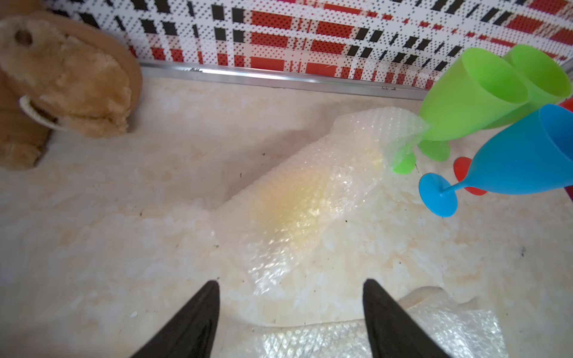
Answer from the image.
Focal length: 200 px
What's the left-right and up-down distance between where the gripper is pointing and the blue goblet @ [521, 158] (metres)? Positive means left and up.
(-0.26, 0.01)
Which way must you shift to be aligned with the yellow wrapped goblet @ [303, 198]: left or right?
right
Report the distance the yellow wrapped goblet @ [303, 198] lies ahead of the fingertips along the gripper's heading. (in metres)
0.12
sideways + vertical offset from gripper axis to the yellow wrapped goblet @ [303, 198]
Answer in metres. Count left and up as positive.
(-0.02, -0.03)
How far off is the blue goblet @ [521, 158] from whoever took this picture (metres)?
0.22
